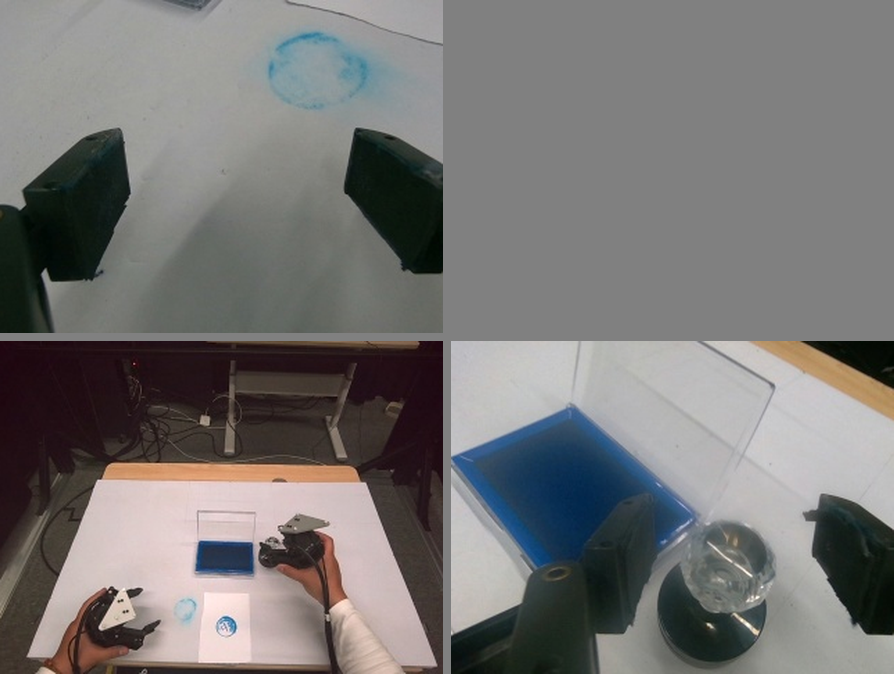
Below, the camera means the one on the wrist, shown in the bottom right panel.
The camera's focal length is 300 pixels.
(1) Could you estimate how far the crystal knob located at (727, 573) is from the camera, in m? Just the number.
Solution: 0.10
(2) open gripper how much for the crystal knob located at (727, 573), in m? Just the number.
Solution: 0.03
